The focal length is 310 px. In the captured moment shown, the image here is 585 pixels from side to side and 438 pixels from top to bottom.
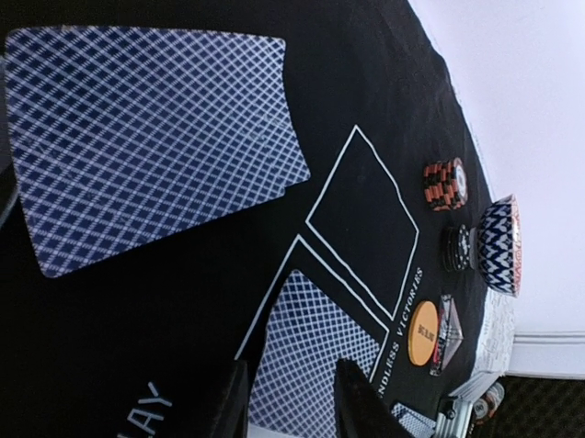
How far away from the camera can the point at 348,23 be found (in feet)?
0.576

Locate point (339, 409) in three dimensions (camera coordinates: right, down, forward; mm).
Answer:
(14, 56, 80)

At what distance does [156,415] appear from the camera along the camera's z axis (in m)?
0.078

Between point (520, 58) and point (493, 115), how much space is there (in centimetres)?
9.8

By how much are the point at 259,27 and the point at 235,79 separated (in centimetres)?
4.1

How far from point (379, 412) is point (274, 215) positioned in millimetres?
78

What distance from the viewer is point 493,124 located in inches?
15.09

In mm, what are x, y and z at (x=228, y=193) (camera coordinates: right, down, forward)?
(-20, -8, 96)

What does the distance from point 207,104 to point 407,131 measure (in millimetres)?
169

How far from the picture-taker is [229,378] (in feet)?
0.275

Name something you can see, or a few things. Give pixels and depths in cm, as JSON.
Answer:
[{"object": "face-down card", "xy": [155, 136], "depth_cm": 7.9}, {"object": "black mat", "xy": [137, 347], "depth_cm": 7.8}]

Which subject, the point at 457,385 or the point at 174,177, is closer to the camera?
the point at 174,177

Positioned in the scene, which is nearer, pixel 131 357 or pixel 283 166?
pixel 131 357

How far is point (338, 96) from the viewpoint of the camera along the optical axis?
0.516 feet

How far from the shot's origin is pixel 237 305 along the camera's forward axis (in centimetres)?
10.3

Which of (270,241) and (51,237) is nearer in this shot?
(51,237)

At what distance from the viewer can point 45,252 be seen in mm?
55

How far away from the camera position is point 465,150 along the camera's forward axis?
342mm
